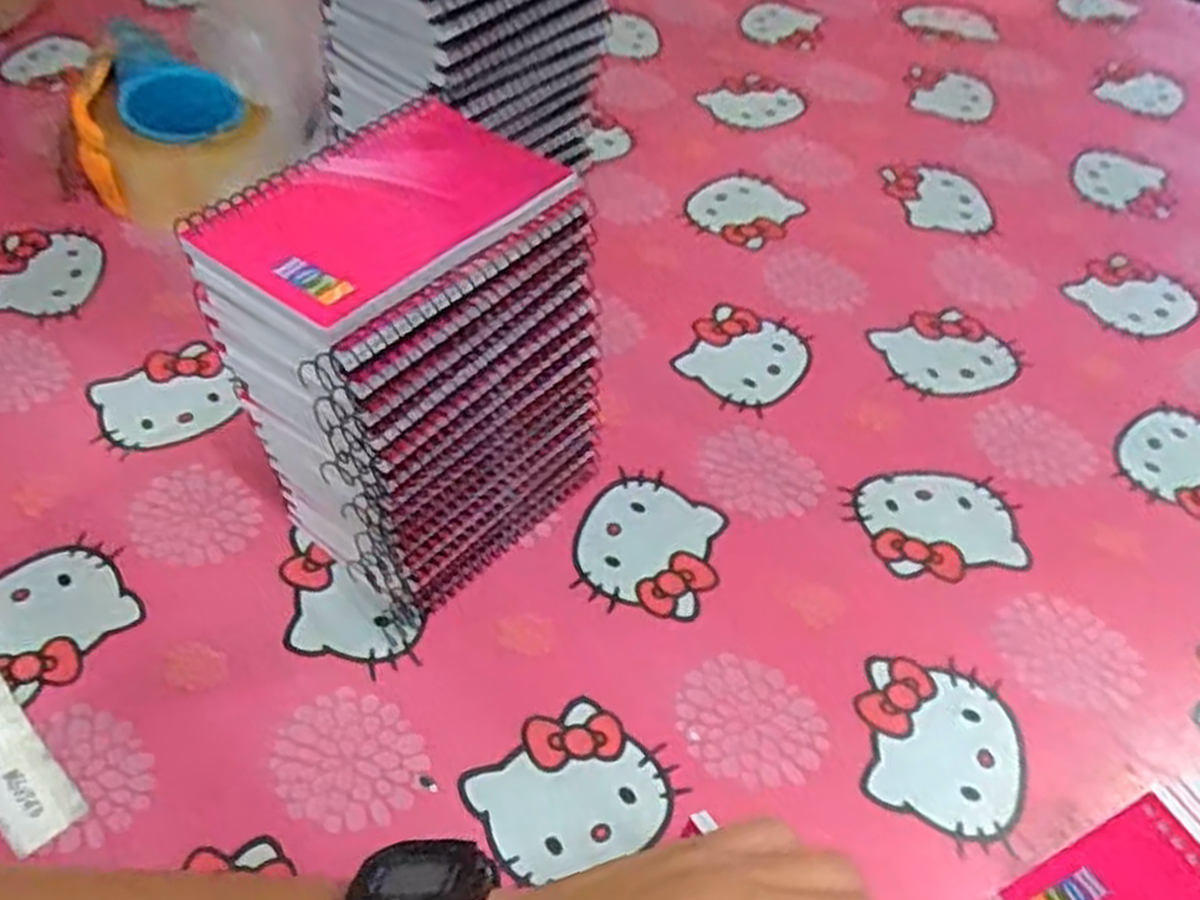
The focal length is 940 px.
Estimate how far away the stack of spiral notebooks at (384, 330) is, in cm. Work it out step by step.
Edge pixels: (340, 141), (518, 542)
True span ≈ 19.5 cm
Span in pixels = √((518 - 340)² + (542 - 141)²) = 439 px
Distance from the camera = focal length × true span / span in pixels = 940 × 19.5 / 439 = 41.8 cm
